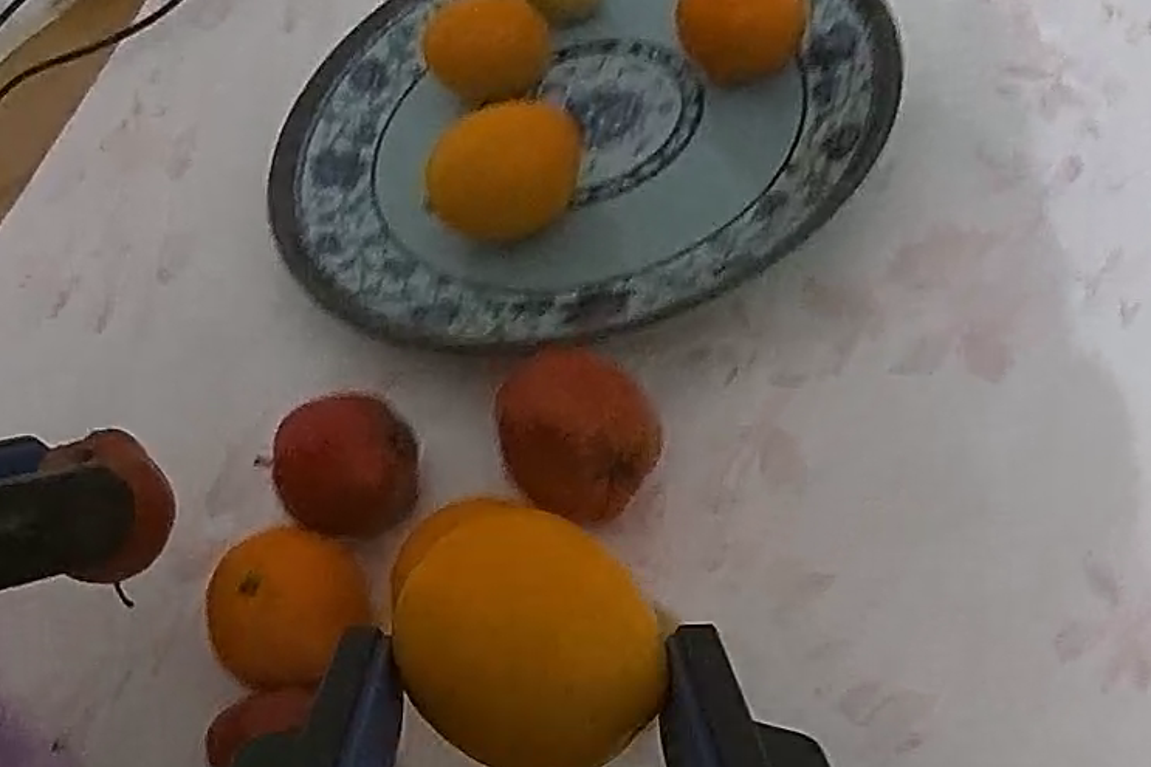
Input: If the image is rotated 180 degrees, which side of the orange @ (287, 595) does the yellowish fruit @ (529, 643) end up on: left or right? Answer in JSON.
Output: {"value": "left"}
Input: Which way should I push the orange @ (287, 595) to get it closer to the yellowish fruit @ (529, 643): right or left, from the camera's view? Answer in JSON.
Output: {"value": "right"}
